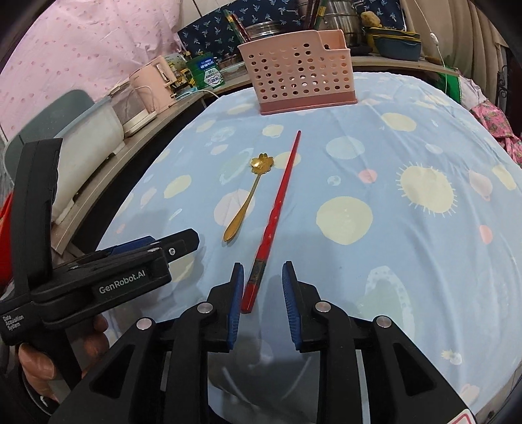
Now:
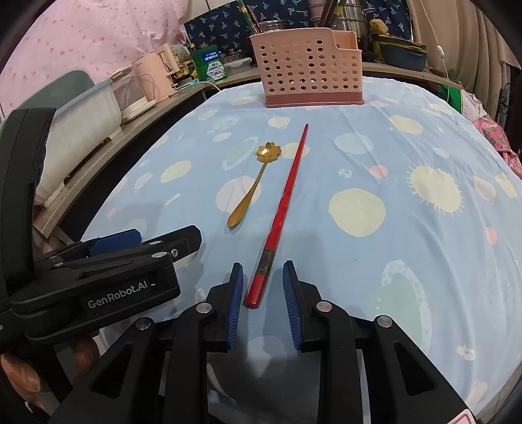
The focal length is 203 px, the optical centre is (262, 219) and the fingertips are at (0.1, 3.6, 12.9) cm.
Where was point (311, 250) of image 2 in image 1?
[299, 259]
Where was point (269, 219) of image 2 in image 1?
[261, 232]
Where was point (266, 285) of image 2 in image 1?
[258, 292]
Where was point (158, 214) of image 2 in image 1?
[163, 229]
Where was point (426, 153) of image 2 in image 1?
[418, 152]
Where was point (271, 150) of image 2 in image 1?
[264, 162]
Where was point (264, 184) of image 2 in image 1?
[257, 197]
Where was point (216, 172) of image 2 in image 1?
[214, 186]
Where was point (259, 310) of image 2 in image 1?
[253, 314]
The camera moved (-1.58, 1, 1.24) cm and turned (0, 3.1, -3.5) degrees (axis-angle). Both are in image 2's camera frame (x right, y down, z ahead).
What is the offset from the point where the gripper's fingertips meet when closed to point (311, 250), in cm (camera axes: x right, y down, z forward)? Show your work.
Match in image 1: (299, 259)
Lens distortion: small
Corrected for the turn = (299, 259) rotated by (0, -3.1, 3.5) degrees = (285, 261)
Disparity in x = 285 - 311 = -26 px
Pixels from centre = 285 - 262 = 23 px
Depth = (focal length · move right - pixels from centre · move ahead) / disparity = (203 · (-1.58) - 23 · 1.24) / (-26) = (-320.74 - 28.52) / (-26) = -349.26 / (-26) = 13.4 cm
Right of the camera = (x - centre x) · depth / focal length = (311 - 262) · 13.4 / 203 = 3.2 cm
Down from the camera = (y - centre y) · depth / focal length = (250 - 219) · 13.4 / 203 = 2.0 cm
From the fingertips = (right, down, depth) - fingertips = (3.2, 2.0, 13.4) - (0.1, 3.6, 12.9) = (3.1, -1.6, 0.5) cm
If I closed now, would that point be between the fingertips? maybe
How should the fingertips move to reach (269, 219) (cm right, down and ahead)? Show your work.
Match in image 1: (261, 232)
Lens distortion: small
Corrected for the turn = (261, 232) rotated by (0, -3.1, 3.5) degrees = (249, 232)
Disparity in x = 249 - 269 = -20 px
Pixels from centre = 249 - 262 = -13 px
Depth = (focal length · move right - pixels from centre · move ahead) / disparity = (203 · (-1.58) - (-13) · 1.24) / (-20) = (-320.74 - (-16.12)) / (-20) = -304.62 / (-20) = 15.2 cm
Right of the camera = (x - centre x) · depth / focal length = (269 - 262) · 15.2 / 203 = 0.5 cm
Down from the camera = (y - centre y) · depth / focal length = (219 - 219) · 15.2 / 203 = 0.0 cm
From the fingertips = (right, down, depth) - fingertips = (0.5, 0.0, 15.2) - (0.1, 3.6, 12.9) = (0.4, -3.6, 2.3) cm
If I closed now, would that point be between the fingertips? no
